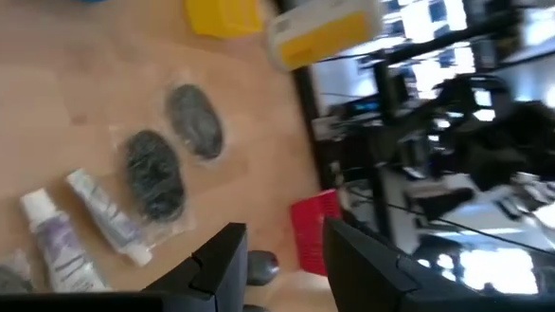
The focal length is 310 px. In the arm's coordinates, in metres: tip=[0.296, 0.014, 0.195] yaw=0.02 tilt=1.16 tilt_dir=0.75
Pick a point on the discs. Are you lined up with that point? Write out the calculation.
Discs: at (152, 174)
Where the gripper would land if it went straight down: (16, 248)
Offset right in the image ≈ 0.104 m
Offset up in the image ≈ 0.079 m
Image right, in the arm's axes = (cos(yaw), sin(yaw)) = (cos(0.02), sin(0.02)) = (1.000, 0.020)
Image up, in the arm's axes = (-sin(yaw), cos(yaw)) = (-0.020, 1.000)
Move = offset right · image right + offset up · image up = 0.104 · (1.000, 0.020) + 0.079 · (-0.020, 1.000) = (0.102, 0.081) m
New position = tip + move = (0.296, 0.014) + (0.102, 0.081) = (0.398, 0.095) m
Length of the move = √(0.102² + 0.081²) = 0.130 m
Lined up (within 0.02 m)? 0.130 ≥ 0.02, so no
